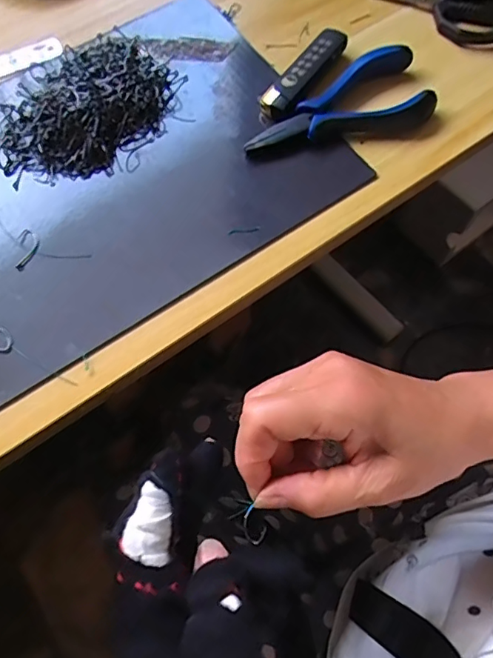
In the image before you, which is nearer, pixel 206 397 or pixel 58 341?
pixel 58 341

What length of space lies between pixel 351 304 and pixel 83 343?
37.63 inches

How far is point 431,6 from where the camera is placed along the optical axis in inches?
13.77

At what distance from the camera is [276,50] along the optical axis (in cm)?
35.0

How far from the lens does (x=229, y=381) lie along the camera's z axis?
110.9 cm

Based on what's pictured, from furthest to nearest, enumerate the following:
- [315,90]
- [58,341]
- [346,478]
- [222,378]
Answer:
[222,378]
[315,90]
[58,341]
[346,478]

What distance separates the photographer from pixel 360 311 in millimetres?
1161

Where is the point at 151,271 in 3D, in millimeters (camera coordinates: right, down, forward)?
(-53, -32, 285)

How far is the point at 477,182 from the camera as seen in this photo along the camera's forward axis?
1.00 meters

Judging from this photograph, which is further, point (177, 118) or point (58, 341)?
point (177, 118)

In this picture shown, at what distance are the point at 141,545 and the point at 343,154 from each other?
0.809 ft

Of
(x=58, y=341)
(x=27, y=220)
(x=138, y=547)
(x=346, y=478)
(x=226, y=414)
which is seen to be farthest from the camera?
(x=226, y=414)

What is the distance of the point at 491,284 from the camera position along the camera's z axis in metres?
1.22

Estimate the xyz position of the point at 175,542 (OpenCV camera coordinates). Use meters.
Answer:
(-0.032, 0.097, 0.231)

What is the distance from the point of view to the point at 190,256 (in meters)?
0.29

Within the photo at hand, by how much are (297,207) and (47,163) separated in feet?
0.50

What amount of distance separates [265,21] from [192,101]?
8.8 centimetres

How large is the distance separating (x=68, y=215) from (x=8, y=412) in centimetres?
11.8

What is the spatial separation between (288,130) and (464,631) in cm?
33.7

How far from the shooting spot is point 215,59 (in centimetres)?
34.4

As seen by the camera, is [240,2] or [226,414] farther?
[226,414]

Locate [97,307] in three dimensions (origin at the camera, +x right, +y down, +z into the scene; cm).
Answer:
(-8.1, -1.2, 27.7)

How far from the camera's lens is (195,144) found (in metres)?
0.32
